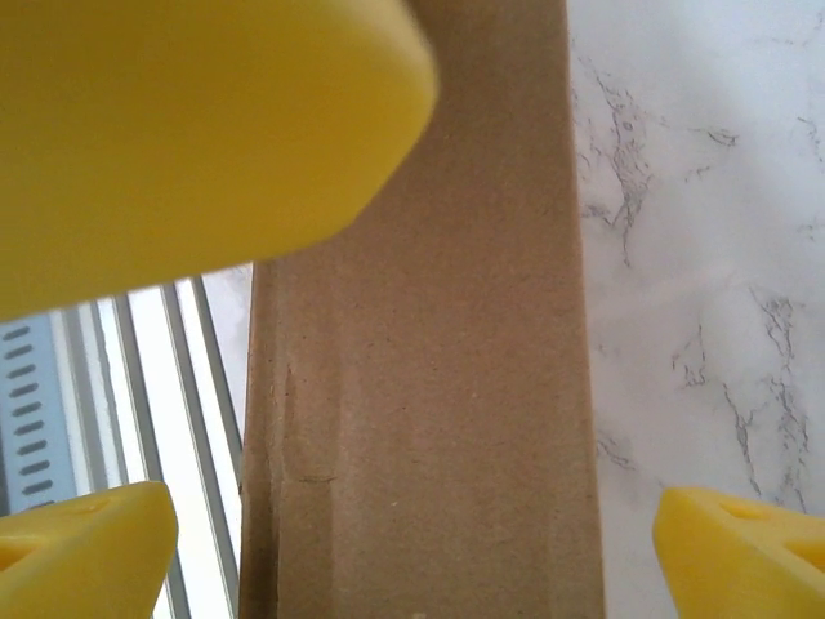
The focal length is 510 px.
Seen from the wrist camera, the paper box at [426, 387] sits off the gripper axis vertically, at 2.6 cm up.
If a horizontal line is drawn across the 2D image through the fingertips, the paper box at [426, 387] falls above it.
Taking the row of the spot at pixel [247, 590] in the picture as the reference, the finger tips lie above it.
